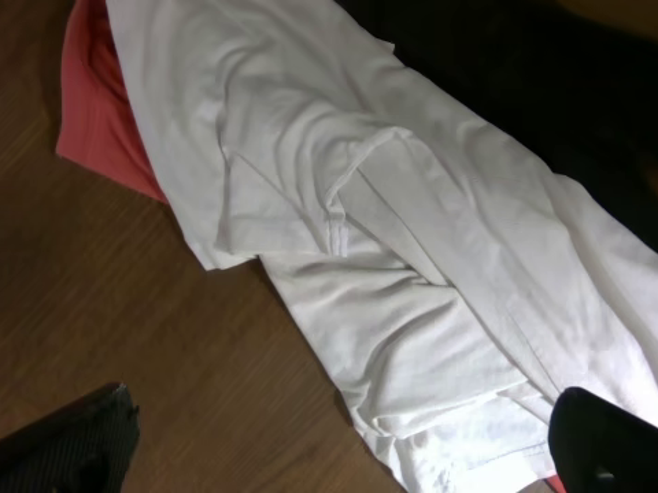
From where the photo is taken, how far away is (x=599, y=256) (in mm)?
283

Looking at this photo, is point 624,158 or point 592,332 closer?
point 592,332

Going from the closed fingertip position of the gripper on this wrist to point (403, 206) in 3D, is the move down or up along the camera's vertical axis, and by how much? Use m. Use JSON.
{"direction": "up", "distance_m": 0.059}

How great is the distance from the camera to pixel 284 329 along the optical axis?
30.2 cm

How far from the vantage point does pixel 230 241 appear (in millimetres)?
282

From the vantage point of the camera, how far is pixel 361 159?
273mm

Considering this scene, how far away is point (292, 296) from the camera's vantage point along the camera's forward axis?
291 mm

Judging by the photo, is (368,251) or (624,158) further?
(624,158)

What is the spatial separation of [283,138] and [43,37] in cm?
18.8

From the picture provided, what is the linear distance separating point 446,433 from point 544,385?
7.1cm

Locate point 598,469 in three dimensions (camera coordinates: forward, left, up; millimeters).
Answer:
(78, -49, -40)

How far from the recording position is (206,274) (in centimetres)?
30.2

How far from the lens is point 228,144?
27.9 centimetres

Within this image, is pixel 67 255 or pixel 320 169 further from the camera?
pixel 67 255

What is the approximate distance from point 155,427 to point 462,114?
0.291 metres

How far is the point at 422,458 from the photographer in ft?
0.946

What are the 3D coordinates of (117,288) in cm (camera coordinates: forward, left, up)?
(29.7, 14.0, -2.8)

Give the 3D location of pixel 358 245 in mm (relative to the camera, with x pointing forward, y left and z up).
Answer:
(278, -19, 0)

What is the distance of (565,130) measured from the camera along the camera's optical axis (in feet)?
0.981

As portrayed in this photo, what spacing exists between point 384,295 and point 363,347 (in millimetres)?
37

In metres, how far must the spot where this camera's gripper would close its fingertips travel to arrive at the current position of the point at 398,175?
0.200

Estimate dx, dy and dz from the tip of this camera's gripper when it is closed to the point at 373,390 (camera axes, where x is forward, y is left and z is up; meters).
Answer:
(0.189, -0.026, -0.058)

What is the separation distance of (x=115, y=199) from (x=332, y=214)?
14.8cm

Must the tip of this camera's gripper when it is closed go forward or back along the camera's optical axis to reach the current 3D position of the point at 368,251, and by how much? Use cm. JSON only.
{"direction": "forward", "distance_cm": 18.3}

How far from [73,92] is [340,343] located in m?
0.235
